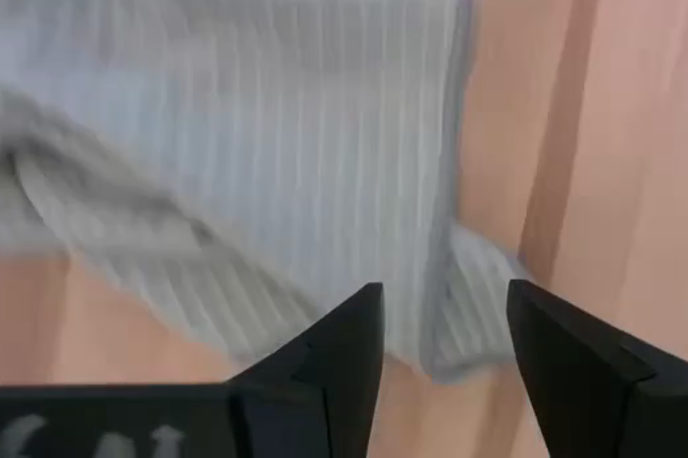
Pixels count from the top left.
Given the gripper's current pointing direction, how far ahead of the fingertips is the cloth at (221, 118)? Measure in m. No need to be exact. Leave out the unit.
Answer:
0.07
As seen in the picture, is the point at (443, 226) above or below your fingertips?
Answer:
above
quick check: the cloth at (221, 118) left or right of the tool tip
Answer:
left
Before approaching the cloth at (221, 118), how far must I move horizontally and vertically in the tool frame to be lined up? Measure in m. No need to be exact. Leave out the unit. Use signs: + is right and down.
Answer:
[-0.08, -0.04]
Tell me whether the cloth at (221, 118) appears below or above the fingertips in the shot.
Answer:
above
